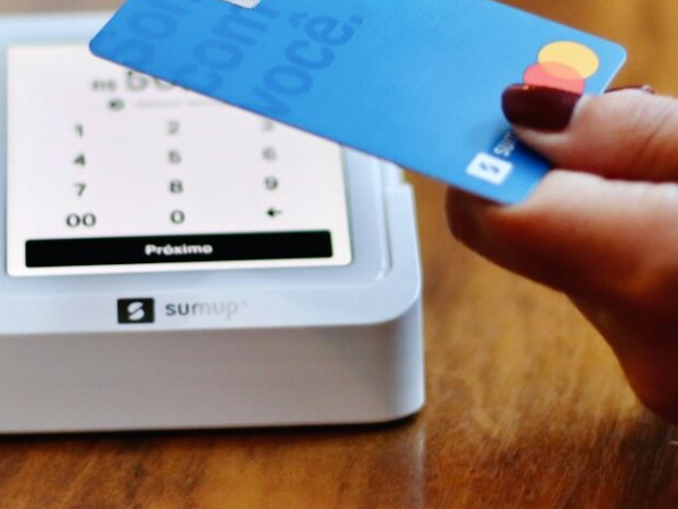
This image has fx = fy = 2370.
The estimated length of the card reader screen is 0.067 metres.
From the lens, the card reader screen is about 0.456 metres away.
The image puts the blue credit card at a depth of 0.422 metres.
